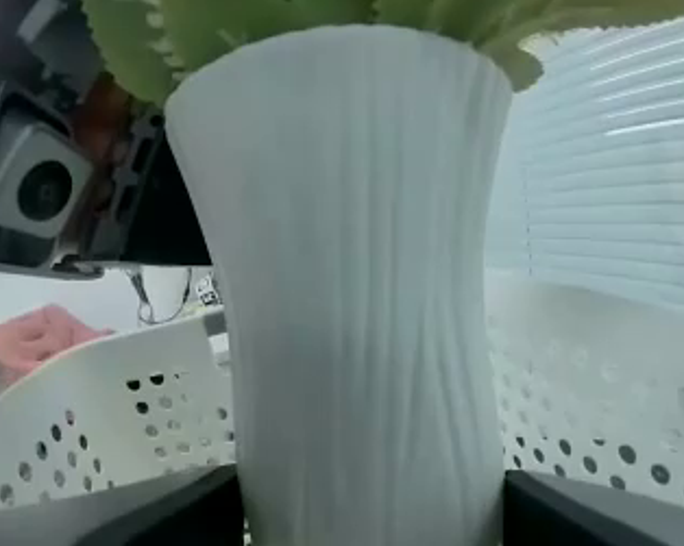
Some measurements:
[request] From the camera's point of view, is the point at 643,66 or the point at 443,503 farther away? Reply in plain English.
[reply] The point at 643,66.
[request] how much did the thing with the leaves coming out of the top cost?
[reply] can't tell from the photo
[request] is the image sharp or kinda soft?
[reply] It's a bit soft, with fine detail smeared.
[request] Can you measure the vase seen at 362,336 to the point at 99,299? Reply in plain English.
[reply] Best guess: 253.3 cm.
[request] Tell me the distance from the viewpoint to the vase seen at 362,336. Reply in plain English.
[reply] I'd say 5.7 cm.
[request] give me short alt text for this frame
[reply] White vase with green leaves, close up, in front of a perforated white basket
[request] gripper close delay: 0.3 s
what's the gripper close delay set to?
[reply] 0.3 s
